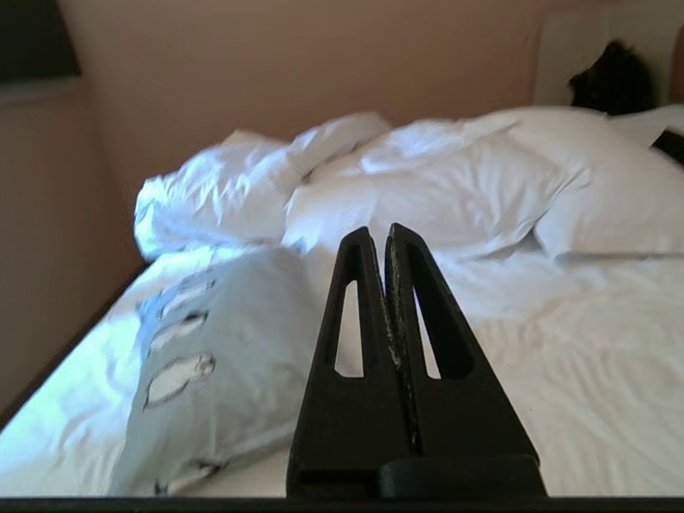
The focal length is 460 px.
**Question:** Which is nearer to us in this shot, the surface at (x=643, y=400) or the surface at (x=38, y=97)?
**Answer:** the surface at (x=643, y=400)

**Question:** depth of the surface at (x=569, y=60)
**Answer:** about 2.44 m

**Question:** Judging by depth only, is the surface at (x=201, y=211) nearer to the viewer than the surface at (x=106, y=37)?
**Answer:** yes

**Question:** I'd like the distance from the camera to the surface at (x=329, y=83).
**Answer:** about 2.51 m

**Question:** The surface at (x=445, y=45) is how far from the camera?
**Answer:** about 2.43 m

